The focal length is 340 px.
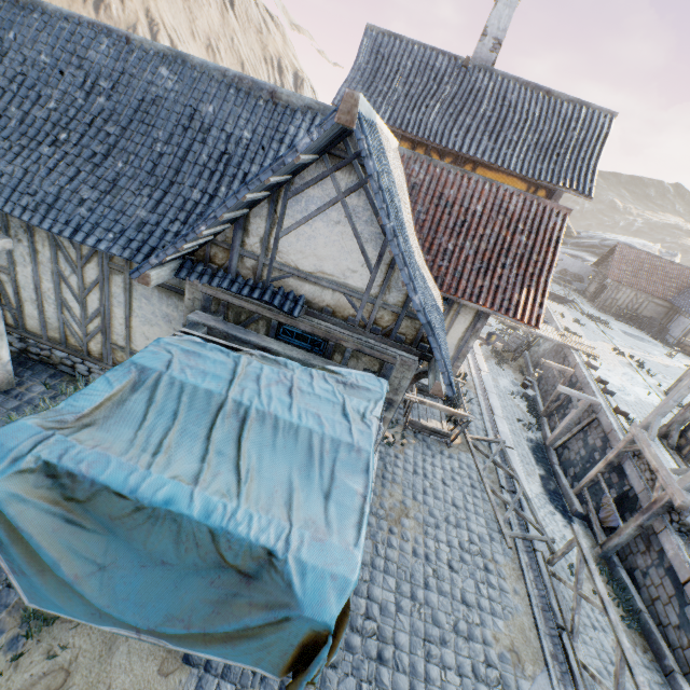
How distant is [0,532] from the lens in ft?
9.32

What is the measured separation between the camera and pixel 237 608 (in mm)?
2777

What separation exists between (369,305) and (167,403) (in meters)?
3.20

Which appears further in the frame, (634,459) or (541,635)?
(634,459)

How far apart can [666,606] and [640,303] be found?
3216cm

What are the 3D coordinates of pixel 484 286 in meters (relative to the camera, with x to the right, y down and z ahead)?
(3.94, -1.66, 9.73)

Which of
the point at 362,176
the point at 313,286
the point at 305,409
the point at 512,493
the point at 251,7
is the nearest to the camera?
the point at 305,409

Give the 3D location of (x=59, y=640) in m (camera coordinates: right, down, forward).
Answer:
(-3.46, 3.59, 4.18)

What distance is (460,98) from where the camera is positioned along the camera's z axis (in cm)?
1318

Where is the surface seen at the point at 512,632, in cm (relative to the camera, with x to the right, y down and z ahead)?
(286, 490, 588)

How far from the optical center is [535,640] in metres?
5.88

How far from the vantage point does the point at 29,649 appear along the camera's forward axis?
394 cm

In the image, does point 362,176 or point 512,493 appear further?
point 512,493

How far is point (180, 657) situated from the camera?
14.4 feet

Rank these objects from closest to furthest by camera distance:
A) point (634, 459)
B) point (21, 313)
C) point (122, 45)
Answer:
point (122, 45), point (21, 313), point (634, 459)

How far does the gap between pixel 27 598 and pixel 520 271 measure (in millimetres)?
11446

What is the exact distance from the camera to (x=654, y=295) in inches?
1238

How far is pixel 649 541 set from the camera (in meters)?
9.99

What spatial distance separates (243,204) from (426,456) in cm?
722

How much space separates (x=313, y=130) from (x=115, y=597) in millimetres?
4915

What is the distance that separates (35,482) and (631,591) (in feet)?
45.1

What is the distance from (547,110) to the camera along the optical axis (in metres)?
13.2

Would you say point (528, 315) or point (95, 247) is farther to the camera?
point (528, 315)
